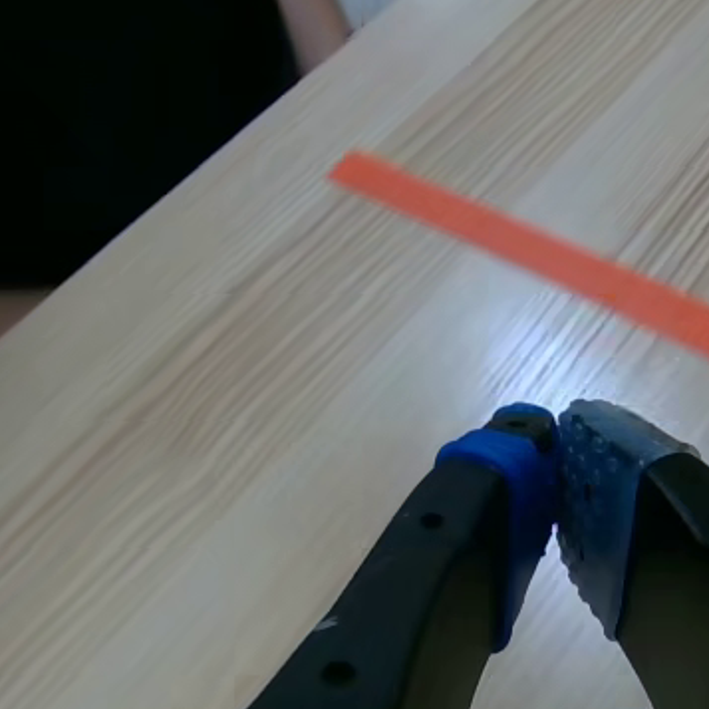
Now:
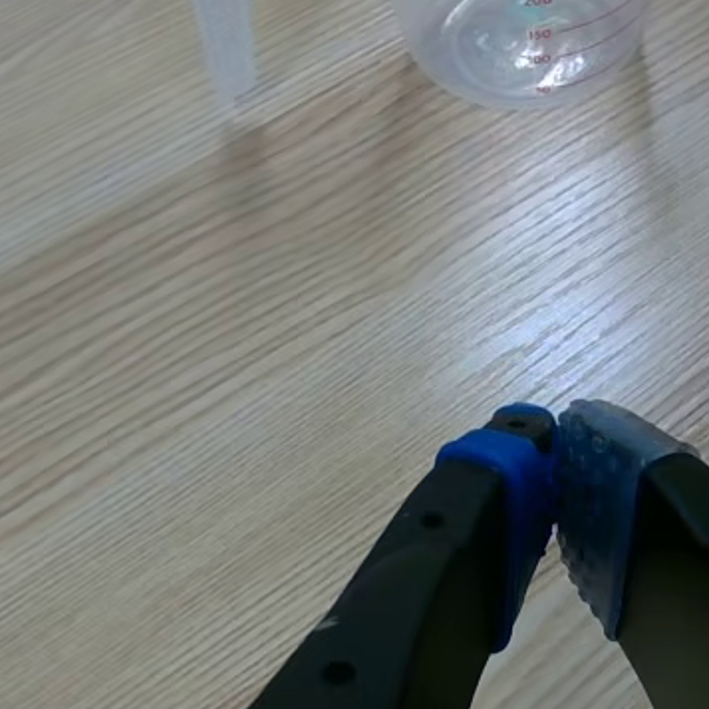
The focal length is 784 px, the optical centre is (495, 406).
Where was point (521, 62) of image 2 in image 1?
out of view
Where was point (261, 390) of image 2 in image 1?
out of view
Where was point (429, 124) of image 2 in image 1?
out of view
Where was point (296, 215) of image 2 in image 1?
out of view
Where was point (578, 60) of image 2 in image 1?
out of view
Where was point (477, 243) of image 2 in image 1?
out of view
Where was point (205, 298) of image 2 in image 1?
out of view
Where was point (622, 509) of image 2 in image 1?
on the gripper
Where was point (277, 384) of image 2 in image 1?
out of view
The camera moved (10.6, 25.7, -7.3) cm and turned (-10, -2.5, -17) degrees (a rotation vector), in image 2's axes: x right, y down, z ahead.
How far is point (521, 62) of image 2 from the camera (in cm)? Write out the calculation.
Match in image 1: out of view, so can't triangulate
Depth ≈ 21.8 cm
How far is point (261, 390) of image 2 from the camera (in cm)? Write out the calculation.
Match in image 1: out of view, so can't triangulate
Depth ≈ 20.4 cm
